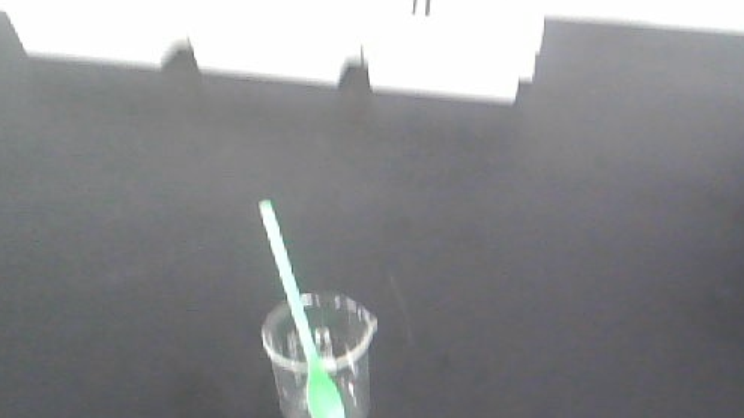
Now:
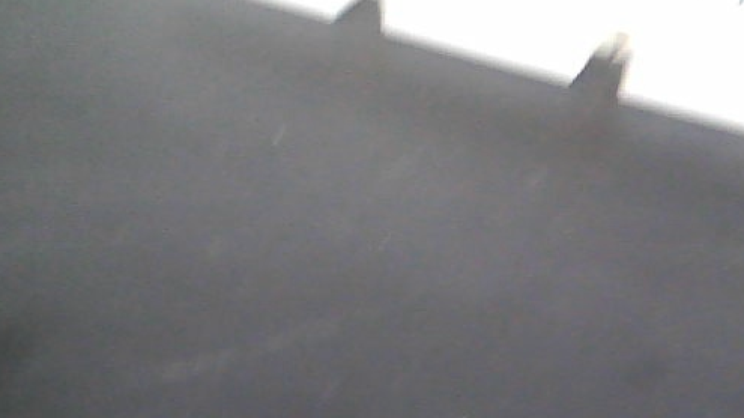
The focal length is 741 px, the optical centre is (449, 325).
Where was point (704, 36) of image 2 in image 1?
[407, 40]
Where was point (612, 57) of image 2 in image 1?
[362, 66]
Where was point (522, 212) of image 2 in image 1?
[316, 164]
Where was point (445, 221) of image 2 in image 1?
[266, 177]
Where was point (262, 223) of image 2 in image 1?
[143, 196]
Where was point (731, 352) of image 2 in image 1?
[450, 215]
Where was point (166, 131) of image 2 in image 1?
[58, 155]
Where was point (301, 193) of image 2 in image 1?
[165, 175]
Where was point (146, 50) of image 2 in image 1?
[26, 107]
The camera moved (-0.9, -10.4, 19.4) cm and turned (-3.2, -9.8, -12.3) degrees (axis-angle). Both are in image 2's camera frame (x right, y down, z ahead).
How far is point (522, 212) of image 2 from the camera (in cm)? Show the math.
Match in image 1: (316, 164)
Lens distortion: small
Without the rotation = (316, 164) rotated by (3.2, 9.8, 12.3) degrees = (484, 111)
Disparity in y = 111 - 212 = -101 px
Pixels from centre = 111 - 325 = -214 px
Depth = (focal length × move down - pixels from centre × move ahead) / disparity = (741 × (-10.4) - (-214) × 19.4) / (-101) = (-7706.4 - (-4151.6)) / (-101) = -3554.8 / (-101) = 35.2 cm
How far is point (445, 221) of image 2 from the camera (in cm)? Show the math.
Match in image 1: (266, 177)
Lens distortion: small
Without the rotation = (266, 177) rotated by (3.2, 9.8, 12.3) degrees = (433, 116)
Disparity in y = 116 - 221 = -105 px
Pixels from centre = 116 - 325 = -209 px
Depth = (focal length × move down - pixels from centre × move ahead) / disparity = (741 × (-10.4) - (-209) × 19.4) / (-105) = (-7706.4 - (-4054.6)) / (-105) = -3651.8 / (-105) = 34.8 cm
